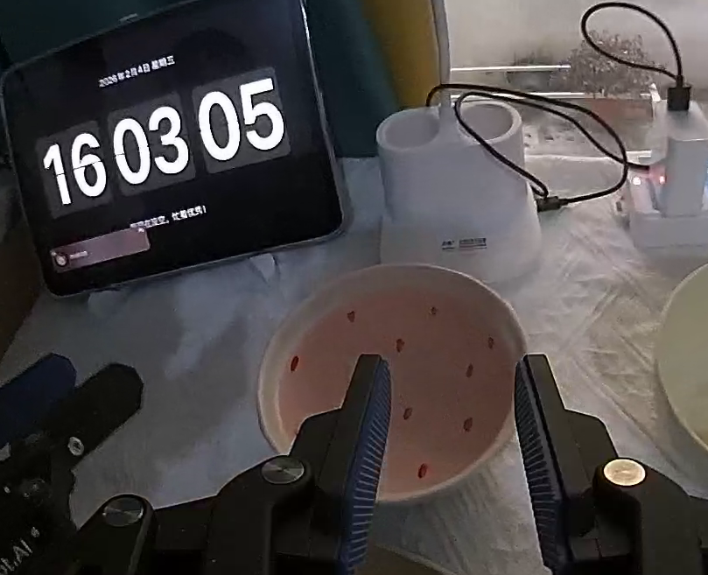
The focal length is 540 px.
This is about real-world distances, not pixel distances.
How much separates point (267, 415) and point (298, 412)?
2.5cm

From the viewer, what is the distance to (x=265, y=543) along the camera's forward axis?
0.224 ft

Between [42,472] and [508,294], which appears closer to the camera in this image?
[42,472]

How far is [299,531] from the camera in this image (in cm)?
7.5

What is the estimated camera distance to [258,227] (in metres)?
0.353

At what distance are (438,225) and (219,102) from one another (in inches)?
6.42

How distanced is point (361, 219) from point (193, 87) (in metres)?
0.147

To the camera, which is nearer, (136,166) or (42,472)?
(42,472)

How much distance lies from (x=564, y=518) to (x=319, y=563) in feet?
0.119

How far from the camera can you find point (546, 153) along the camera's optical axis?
374mm

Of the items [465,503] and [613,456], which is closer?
[613,456]

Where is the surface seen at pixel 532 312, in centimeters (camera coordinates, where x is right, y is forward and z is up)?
(10.0, 29.2, -1.5)

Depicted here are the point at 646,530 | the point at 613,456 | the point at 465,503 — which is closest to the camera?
the point at 646,530

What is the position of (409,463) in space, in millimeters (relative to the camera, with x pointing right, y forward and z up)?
(24, 248, -84)

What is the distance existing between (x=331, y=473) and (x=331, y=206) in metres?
0.276

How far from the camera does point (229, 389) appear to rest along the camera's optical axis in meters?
0.306

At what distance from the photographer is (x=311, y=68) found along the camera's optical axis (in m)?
0.320

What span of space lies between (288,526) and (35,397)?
153 millimetres

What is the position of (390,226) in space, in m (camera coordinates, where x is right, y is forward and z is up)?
(0.024, 0.351, 0.040)

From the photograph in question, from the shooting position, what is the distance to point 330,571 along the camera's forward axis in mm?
69

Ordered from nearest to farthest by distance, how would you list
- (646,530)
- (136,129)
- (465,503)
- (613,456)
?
1. (646,530)
2. (613,456)
3. (465,503)
4. (136,129)

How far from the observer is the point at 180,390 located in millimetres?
312

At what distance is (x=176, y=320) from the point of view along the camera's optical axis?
0.351m
